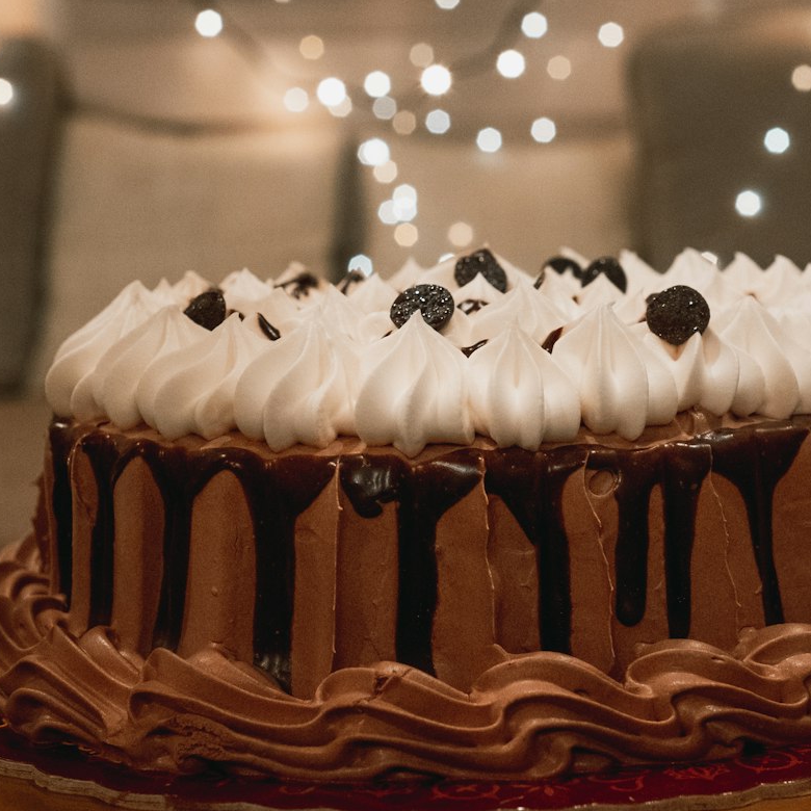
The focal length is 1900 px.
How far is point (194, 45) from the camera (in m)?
2.77
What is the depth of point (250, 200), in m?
2.56
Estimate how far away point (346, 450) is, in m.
1.38
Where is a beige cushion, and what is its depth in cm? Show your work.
Position in the image: (182, 212)
Edge pixels: (51, 247), (338, 166)
Apparent span = sqrt((338 - 51)**2 + (247 - 166)**2) = 298 px
Real span ~ 40.0 cm
Distance = focal length * real span / apparent span = 1900 * 40.0 / 298 = 255.0 cm
